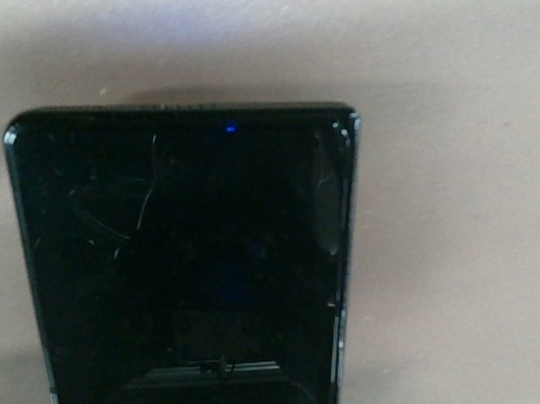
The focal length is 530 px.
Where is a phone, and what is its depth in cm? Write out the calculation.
Position in the image: (185, 228)
Opposite edges: (43, 340), (342, 340)
Size in pixels = 342 − 43 = 299 px
Actual size ≈ 6.8 cm
Depth = focal length × actual size ÷ size in pixels = 530 × 6.8 ÷ 299 = 12.1 cm
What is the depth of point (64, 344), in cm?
12.0
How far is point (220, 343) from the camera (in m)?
0.120
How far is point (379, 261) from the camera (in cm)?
14.7
